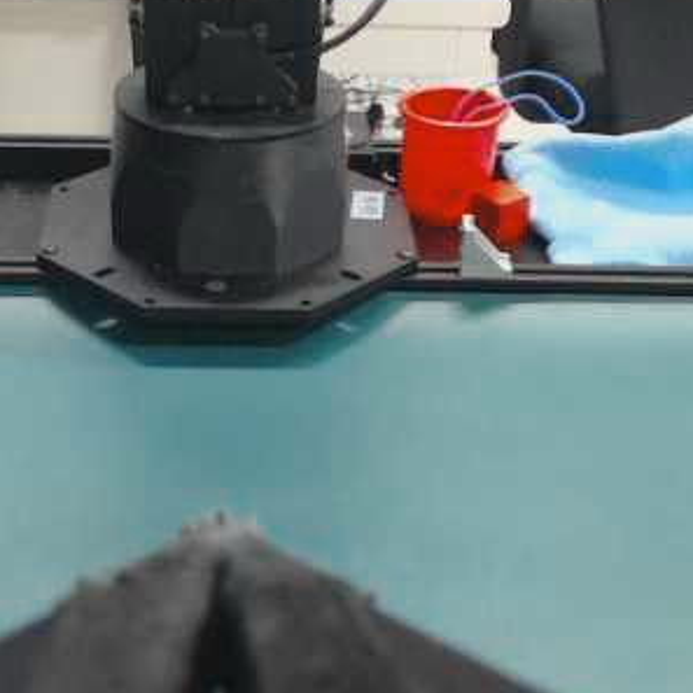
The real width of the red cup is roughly 5.8 centimetres.
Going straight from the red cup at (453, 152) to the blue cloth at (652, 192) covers 15.8 centimetres.
